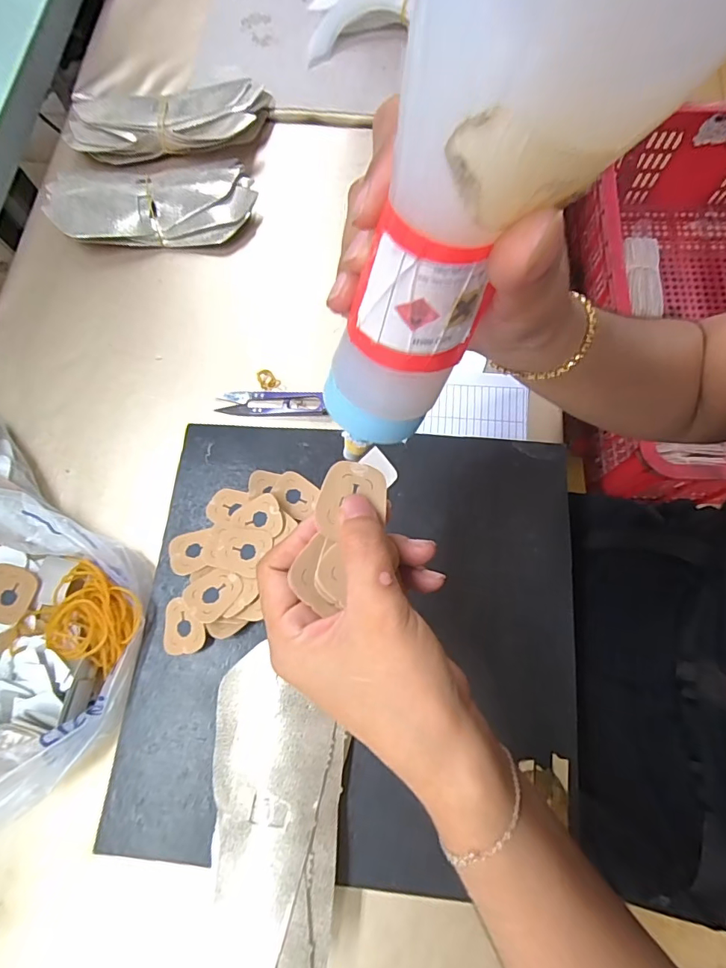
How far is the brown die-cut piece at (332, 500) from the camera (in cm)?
22.3
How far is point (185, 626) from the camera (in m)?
0.335
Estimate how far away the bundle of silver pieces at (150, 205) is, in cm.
46.8
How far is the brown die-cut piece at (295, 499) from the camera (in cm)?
36.8
